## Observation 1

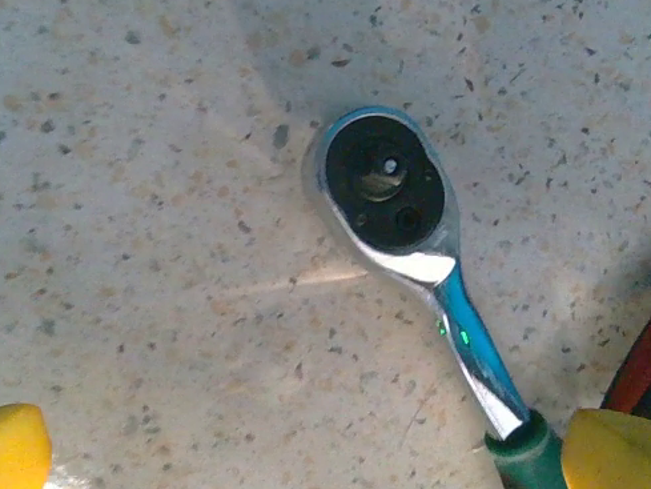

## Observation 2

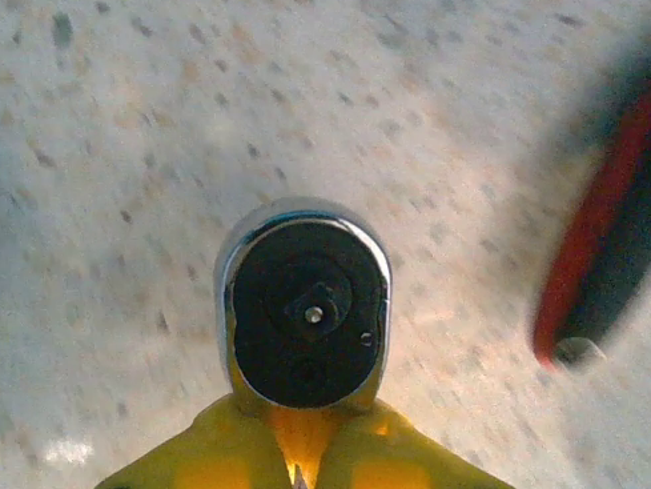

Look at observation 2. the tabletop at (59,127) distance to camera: 9.0cm.
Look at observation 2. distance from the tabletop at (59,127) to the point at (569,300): 10.0cm.
